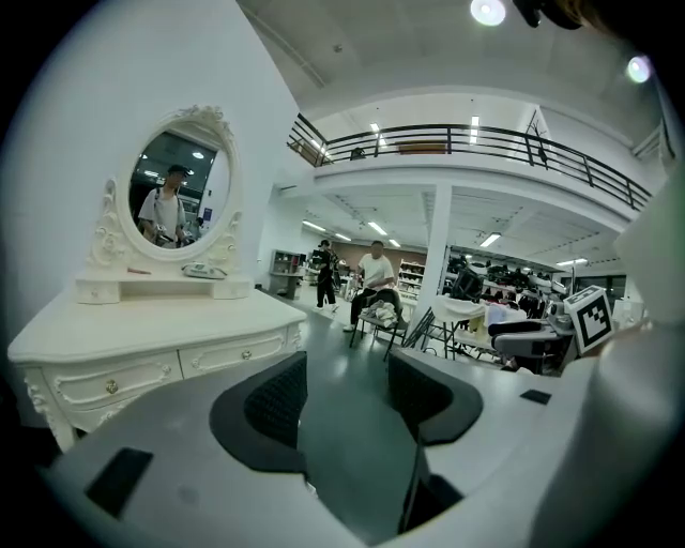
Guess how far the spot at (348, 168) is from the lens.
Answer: 2.54 m.
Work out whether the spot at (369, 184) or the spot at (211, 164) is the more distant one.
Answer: The spot at (369, 184).
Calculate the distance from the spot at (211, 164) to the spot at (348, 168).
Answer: 2.52 m.
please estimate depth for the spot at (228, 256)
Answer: 0.68 m.
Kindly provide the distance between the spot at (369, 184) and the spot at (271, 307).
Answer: 2.49 m.
